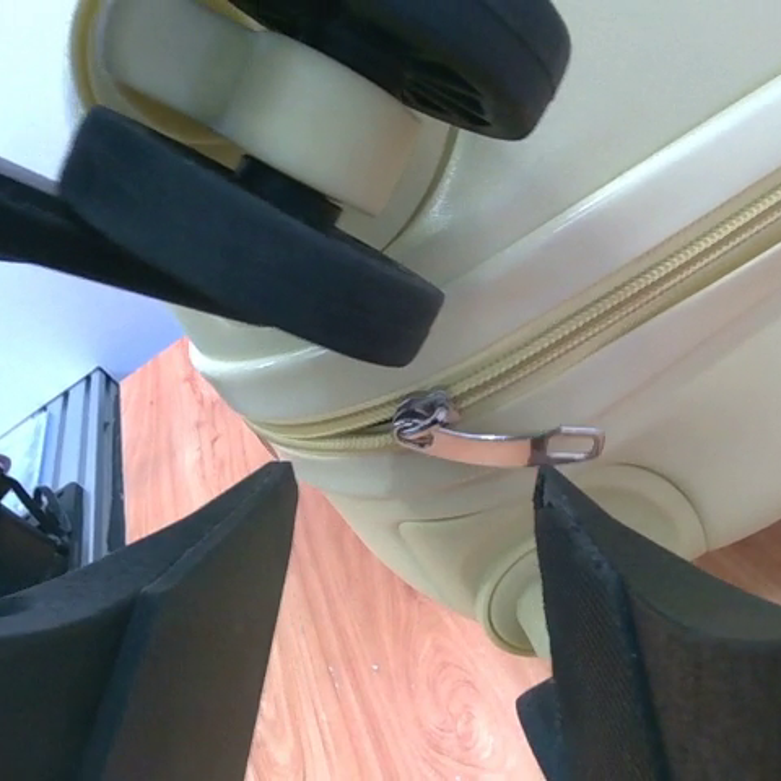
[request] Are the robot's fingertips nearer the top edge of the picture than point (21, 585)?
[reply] yes
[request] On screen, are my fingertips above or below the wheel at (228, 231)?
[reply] below
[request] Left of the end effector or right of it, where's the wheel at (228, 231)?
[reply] left
